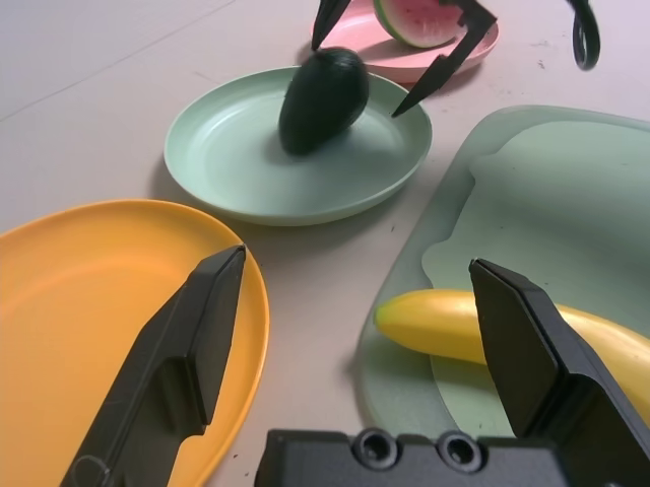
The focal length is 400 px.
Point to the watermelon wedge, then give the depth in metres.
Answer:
(414, 21), 0.406 metres

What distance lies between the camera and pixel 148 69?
44.3 cm

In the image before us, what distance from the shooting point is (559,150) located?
30.4 cm

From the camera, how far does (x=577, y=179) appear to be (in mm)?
282

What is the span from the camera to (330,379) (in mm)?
199

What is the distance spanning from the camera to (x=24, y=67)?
0.469 m

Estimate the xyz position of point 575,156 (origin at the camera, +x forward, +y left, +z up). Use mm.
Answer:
(298, -188, 67)

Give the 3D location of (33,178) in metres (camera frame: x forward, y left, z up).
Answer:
(0.323, 0.236, 0.055)

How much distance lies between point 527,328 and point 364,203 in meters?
0.164

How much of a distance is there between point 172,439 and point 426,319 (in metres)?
0.125

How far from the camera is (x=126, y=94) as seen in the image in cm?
40.8

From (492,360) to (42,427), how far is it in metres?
0.209

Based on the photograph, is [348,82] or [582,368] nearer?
[582,368]

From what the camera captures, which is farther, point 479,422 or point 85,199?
point 85,199

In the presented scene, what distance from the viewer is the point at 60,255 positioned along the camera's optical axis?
256 millimetres

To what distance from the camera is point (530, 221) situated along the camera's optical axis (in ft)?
0.851

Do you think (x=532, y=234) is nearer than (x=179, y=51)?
Yes

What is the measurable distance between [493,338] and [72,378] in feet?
0.679
